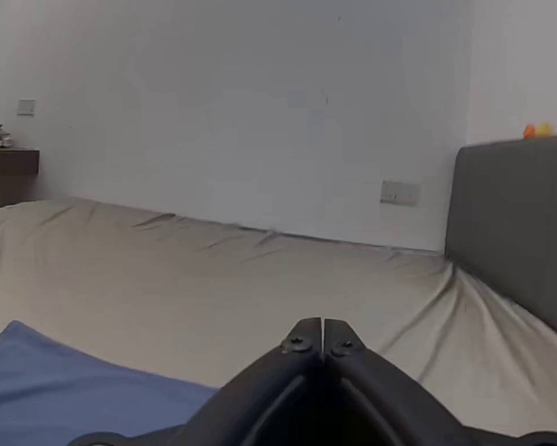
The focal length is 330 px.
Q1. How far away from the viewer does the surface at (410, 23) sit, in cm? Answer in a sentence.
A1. The surface at (410, 23) appears at a camera distance of 125.4 cm.

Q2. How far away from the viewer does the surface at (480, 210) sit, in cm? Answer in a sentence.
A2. The surface at (480, 210) appears at a camera distance of 105.8 cm.

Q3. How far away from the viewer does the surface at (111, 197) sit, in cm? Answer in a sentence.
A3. The surface at (111, 197) appears at a camera distance of 160.6 cm.

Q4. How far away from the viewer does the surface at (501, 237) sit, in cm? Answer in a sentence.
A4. The surface at (501, 237) appears at a camera distance of 89.8 cm.

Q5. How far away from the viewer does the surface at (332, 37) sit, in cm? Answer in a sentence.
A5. The surface at (332, 37) appears at a camera distance of 132.1 cm.

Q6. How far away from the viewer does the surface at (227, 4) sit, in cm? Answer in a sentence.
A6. The surface at (227, 4) appears at a camera distance of 135.9 cm.

